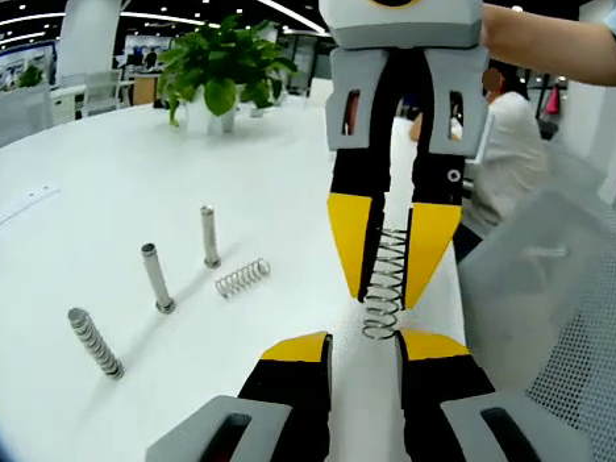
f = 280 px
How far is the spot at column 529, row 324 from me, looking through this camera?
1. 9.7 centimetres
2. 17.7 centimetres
2
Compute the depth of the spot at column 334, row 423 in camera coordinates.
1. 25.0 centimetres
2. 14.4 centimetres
2
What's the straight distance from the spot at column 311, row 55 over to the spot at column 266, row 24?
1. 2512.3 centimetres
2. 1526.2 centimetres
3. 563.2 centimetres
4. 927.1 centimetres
3
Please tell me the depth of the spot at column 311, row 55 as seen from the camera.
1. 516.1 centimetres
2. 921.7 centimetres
1
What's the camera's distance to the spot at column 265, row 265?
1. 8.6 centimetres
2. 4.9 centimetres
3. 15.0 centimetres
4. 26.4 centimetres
4
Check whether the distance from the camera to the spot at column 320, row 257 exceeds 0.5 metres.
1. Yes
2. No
2
